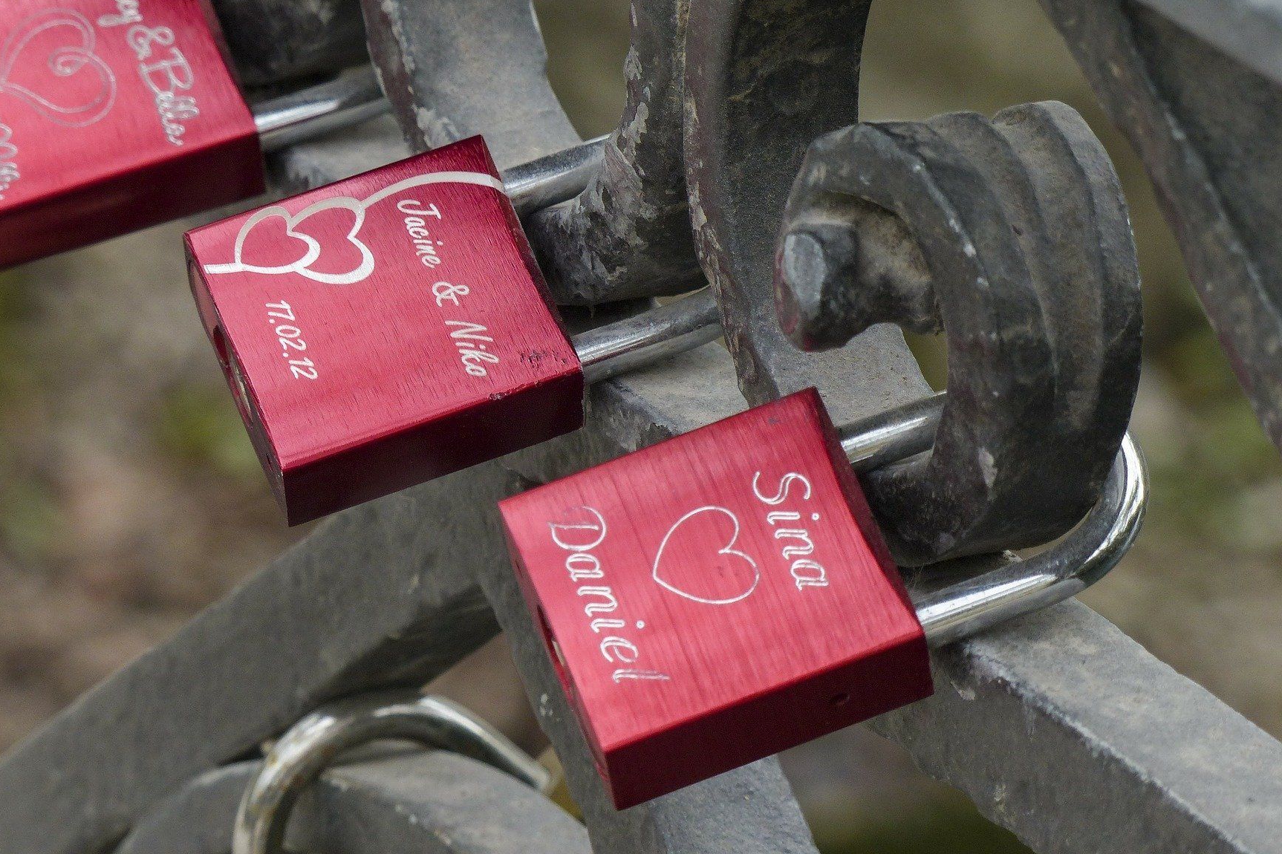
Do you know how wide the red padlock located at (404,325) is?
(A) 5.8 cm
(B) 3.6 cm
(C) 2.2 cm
(B) 3.6 cm
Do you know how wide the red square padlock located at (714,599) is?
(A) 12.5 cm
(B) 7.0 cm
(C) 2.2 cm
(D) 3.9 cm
(D) 3.9 cm
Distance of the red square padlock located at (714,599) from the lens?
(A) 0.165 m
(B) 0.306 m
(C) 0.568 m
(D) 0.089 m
(B) 0.306 m
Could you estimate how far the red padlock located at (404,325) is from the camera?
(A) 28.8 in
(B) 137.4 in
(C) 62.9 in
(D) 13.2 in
(D) 13.2 in
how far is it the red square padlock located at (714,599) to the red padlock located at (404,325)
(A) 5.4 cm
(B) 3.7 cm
(A) 5.4 cm
